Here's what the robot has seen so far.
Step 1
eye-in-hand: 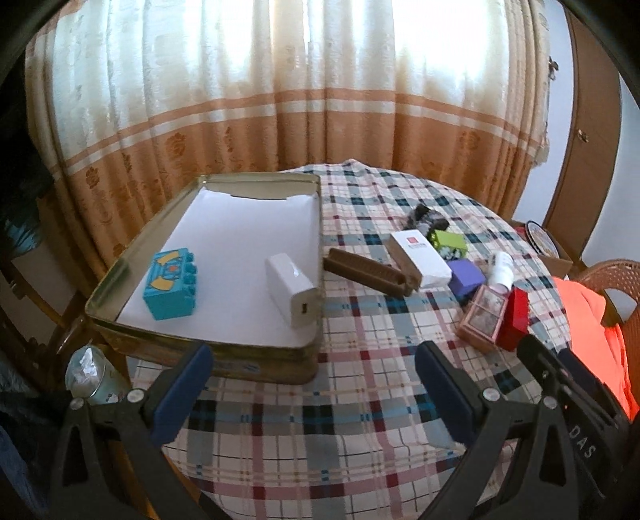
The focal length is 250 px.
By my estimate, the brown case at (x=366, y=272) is 240 millimetres from the camera.
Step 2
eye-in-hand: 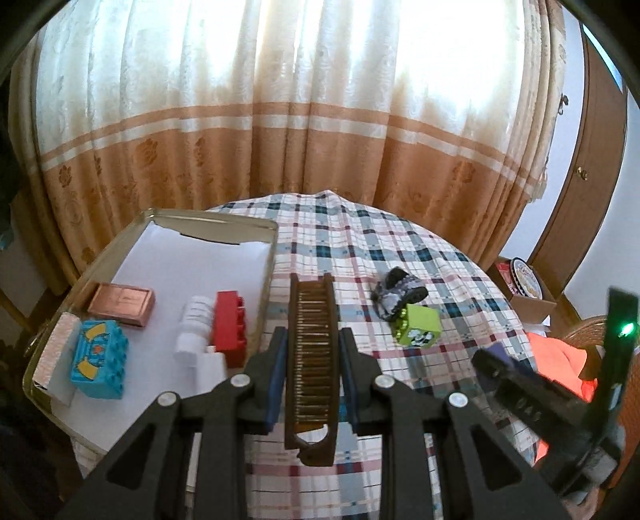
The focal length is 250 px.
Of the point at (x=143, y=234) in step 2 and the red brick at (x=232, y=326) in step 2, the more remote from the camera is the point at (x=143, y=234) in step 2.
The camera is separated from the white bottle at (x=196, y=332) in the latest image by 174 millimetres.
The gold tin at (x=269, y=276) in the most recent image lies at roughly 226 millimetres from the camera.
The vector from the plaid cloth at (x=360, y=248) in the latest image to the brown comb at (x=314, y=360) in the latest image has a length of 269 millimetres.
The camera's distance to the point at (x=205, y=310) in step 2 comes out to 190 millimetres.
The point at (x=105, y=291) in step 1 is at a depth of 164 millimetres.
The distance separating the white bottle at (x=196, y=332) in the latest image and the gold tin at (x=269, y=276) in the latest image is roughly 85 millimetres.
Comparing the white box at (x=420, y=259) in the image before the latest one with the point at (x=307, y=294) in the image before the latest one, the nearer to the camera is the point at (x=307, y=294) in the image before the latest one.
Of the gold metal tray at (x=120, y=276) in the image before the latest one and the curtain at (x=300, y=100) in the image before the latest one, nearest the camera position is the gold metal tray.
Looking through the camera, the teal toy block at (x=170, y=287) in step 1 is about 179 millimetres away.
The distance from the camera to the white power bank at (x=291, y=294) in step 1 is 170 millimetres.
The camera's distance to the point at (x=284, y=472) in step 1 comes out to 113 millimetres.
